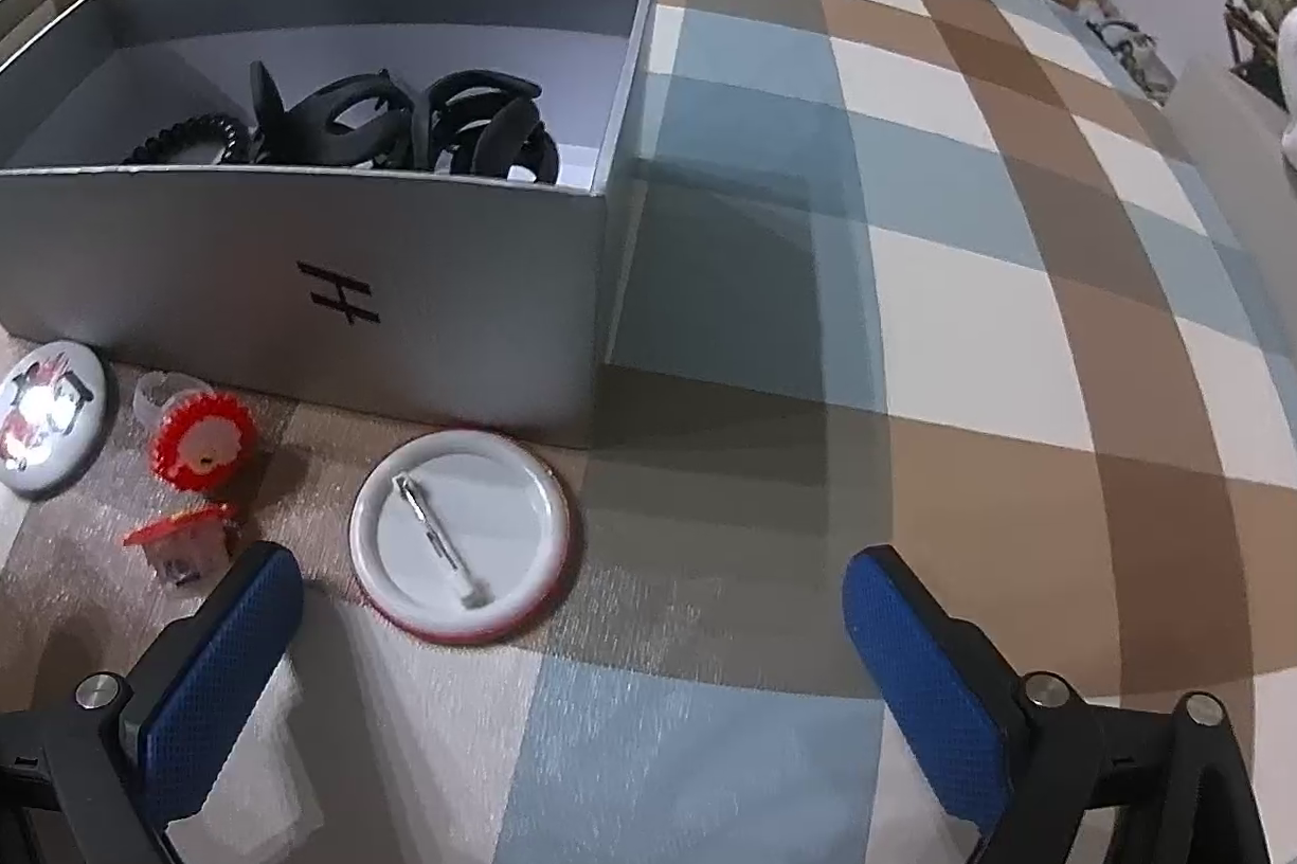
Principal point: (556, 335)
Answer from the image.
Prompt: x, y, z in millimeters of the small red clip relative to the camera (x right, y down, z forward)?
Response: (-72, 33, 100)

Prompt: Give three numbers, x, y, z, in millimeters: the position of the white badge relative to the camera, with axes x right, y down, z forward.
Response: (-20, 31, 113)

